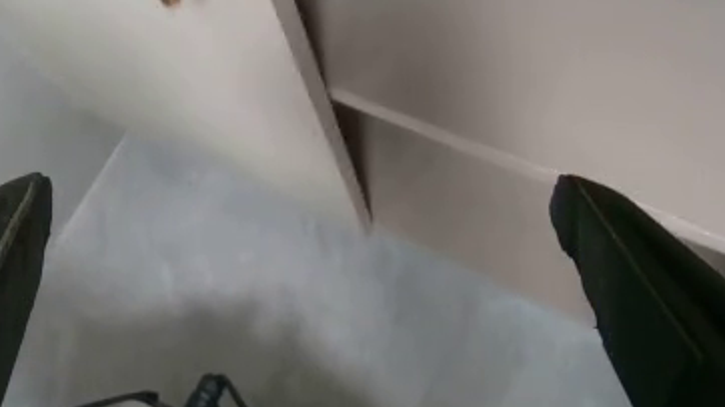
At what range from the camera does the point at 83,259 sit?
876 millimetres

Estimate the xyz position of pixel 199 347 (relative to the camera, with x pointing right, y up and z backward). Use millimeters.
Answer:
(-207, -182, -801)

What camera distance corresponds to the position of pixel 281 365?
0.780 m

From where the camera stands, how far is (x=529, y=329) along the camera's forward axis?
0.767 metres

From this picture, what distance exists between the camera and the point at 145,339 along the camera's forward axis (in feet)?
2.689

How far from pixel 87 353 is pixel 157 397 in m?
0.157

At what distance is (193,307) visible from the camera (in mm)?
821

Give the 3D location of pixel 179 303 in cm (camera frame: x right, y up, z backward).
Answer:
(-24.0, -13.0, -82.6)

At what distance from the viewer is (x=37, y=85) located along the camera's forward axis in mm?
775

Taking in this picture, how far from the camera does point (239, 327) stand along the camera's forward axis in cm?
80.3

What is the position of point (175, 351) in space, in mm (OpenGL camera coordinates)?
(-239, -189, -805)

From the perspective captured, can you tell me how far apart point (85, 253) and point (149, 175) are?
0.144 meters

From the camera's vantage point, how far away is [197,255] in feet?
2.773

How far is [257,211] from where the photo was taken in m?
0.855

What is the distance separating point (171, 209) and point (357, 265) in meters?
0.269
